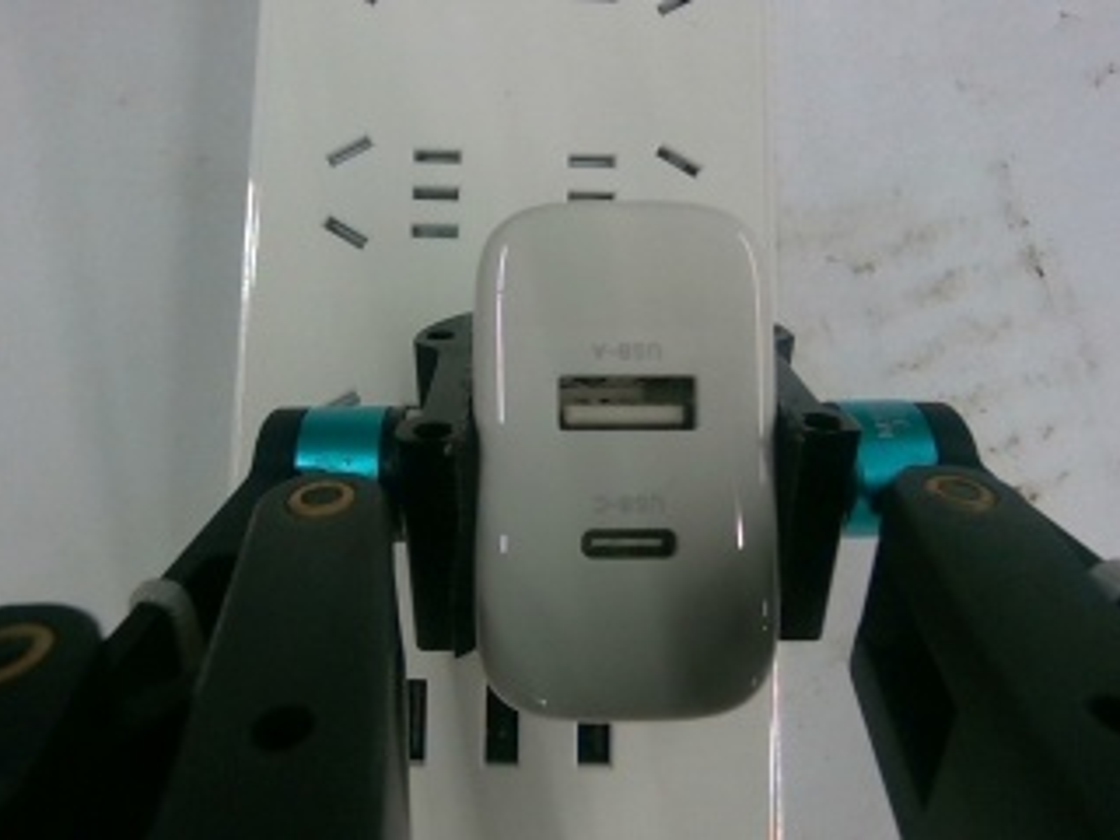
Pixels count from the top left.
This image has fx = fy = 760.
To be placed on the power strip, does the glossy white plug-in charger cube at [624, 554] have to go down or up in the frame?
up
When the power strip is moved over to the glossy white plug-in charger cube at [624, 554], does it end up farther from the camera or closer to it?
closer
Does the glossy white plug-in charger cube at [624, 554] span less than 7 centimeters in width?
yep
